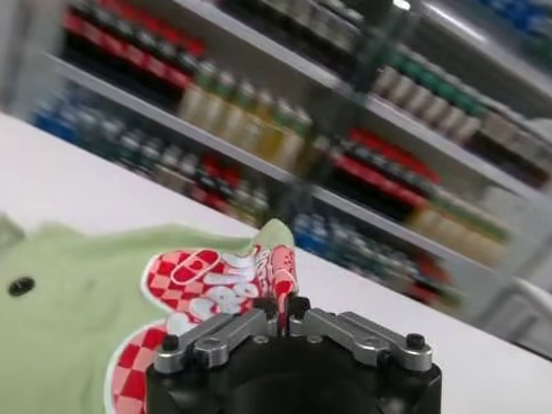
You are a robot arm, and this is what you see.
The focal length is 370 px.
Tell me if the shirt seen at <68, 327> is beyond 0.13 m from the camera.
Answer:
Yes
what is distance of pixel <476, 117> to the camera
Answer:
1.36 m
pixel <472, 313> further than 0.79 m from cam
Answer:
Yes
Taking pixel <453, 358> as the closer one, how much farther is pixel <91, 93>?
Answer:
0.78 m
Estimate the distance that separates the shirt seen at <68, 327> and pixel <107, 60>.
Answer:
1.10 m
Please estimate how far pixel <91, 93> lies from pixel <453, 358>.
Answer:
1.43 m
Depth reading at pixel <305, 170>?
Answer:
1.25 m
